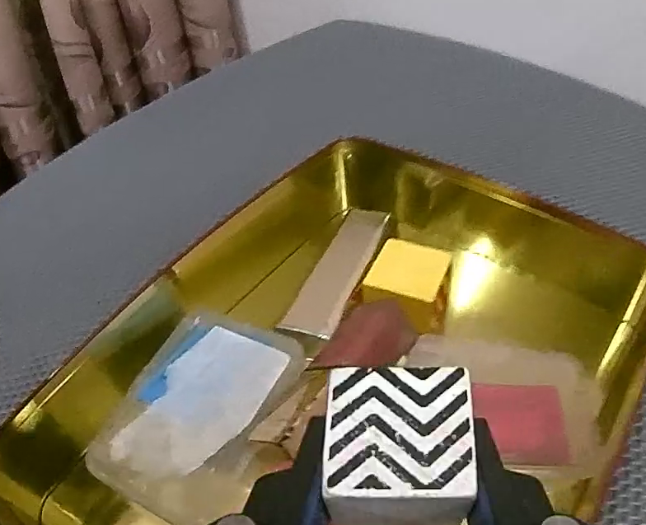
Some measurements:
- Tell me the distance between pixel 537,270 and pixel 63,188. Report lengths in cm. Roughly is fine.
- 39 cm
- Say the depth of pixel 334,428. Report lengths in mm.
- 104 mm
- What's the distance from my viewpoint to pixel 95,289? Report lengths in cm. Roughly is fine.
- 31 cm
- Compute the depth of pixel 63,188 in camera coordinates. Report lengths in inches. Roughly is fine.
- 16 in
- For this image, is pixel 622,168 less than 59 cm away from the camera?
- yep
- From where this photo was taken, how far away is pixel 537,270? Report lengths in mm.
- 249 mm
